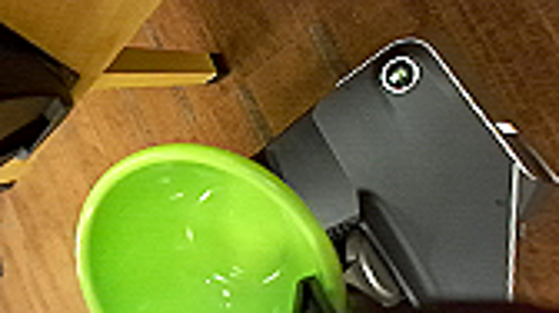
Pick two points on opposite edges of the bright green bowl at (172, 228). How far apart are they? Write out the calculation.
True span ~ 12.0 cm
Edge pixels: (78, 228), (321, 228)
Apparent span = 321 - 78 = 243 px
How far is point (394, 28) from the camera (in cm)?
70.6
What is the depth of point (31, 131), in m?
0.267
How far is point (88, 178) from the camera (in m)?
1.831
